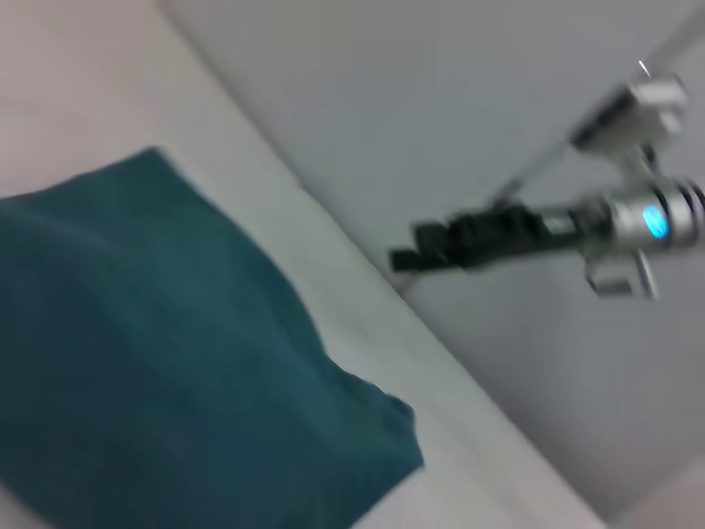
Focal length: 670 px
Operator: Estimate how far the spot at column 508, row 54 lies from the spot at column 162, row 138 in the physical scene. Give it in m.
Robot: 0.406
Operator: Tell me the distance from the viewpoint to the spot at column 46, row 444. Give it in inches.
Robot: 10.4
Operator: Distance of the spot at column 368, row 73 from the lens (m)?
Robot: 0.845
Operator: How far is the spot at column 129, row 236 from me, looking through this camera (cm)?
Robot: 42.4
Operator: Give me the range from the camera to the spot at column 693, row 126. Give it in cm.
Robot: 70.2
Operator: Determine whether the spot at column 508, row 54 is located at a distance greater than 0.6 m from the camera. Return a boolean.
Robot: true
